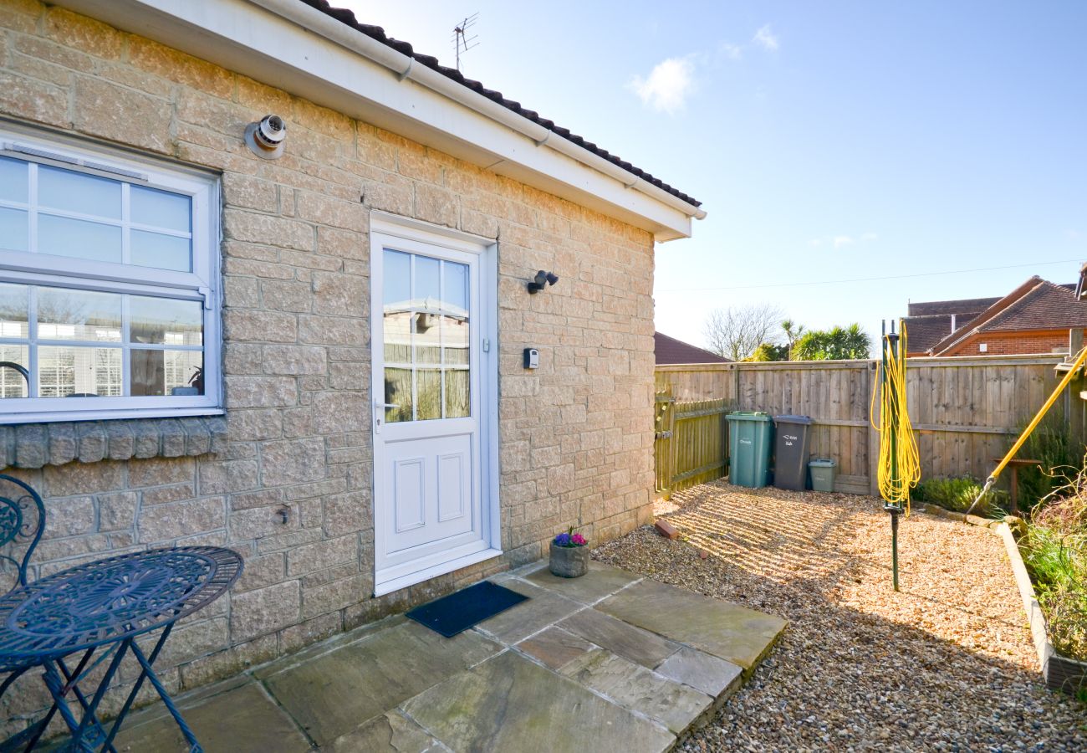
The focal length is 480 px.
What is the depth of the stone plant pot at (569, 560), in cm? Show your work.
Edges: (549, 560), (589, 560)
Physical size ≈ 31.1 cm
Size in the image = 589 - 549 = 40 px
Distance = focal length · physical size / size in the image = 480 · 31.1 / 40 = 373.2 cm
